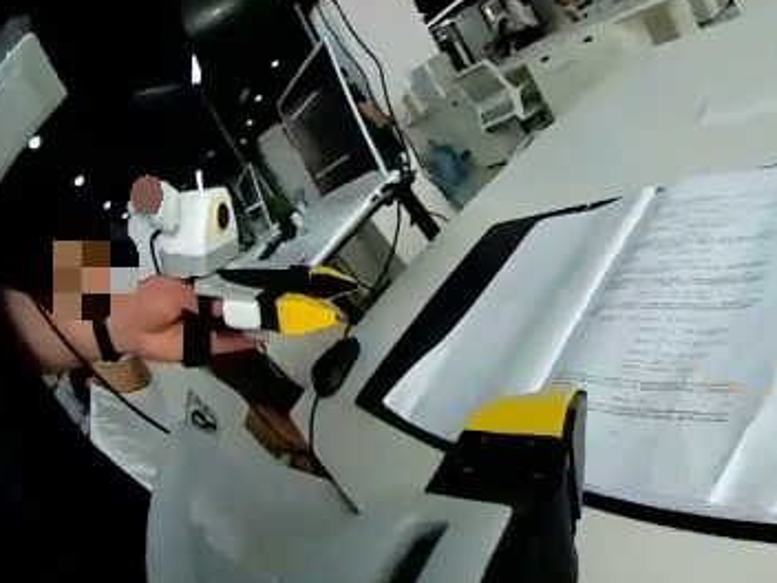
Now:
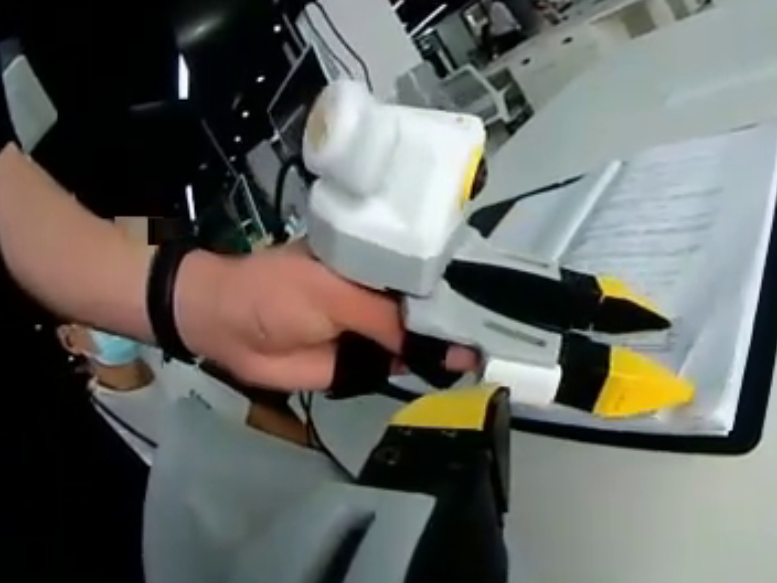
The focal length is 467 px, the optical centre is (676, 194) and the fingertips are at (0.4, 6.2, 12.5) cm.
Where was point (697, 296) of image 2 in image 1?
[753, 360]
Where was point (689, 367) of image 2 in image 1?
[748, 443]
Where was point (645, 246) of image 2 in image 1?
[691, 296]
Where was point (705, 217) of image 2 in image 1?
[756, 267]
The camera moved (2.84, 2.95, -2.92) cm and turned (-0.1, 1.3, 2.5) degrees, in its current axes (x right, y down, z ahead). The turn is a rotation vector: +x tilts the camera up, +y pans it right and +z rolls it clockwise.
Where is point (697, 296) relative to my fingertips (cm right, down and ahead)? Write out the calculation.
In image 1: (753, 360)
Lens distortion: too large to triangulate
Estimated depth ≈ 27.4 cm
Right of the camera = (x − centre x) × depth ÷ focal length = (697 − 676) × 27.4 ÷ 467 = 1.2 cm
Down from the camera = (y − centre y) × depth ÷ focal length = (296 − 194) × 27.4 ÷ 467 = 6.0 cm
Offset = (right, down, depth) − fingertips = (1.2, 6.0, 27.4) − (0.4, 6.2, 12.5) = (0.8, -0.2, 14.9) cm
Would the fingertips close on that exact spot? no
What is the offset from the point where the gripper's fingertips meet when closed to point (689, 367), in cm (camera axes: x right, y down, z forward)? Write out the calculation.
In image 1: (748, 443)
Lens distortion: too large to triangulate
Estimated depth ≈ 23.0 cm
Right of the camera ≈ 0.7 cm
Down from the camera ≈ 8.9 cm
Offset = (right, down, depth) − fingertips = (0.7, 8.9, 23.0) − (0.4, 6.2, 12.5) = (0.3, 2.7, 10.5) cm
Would the fingertips close on that exact spot? no
